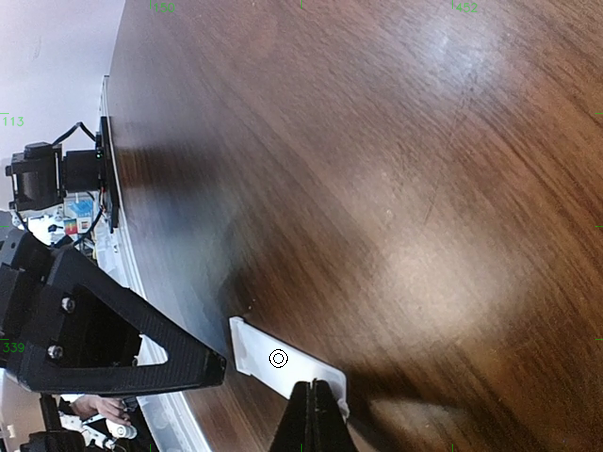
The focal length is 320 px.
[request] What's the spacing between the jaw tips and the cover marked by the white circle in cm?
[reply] 2.2 centimeters.
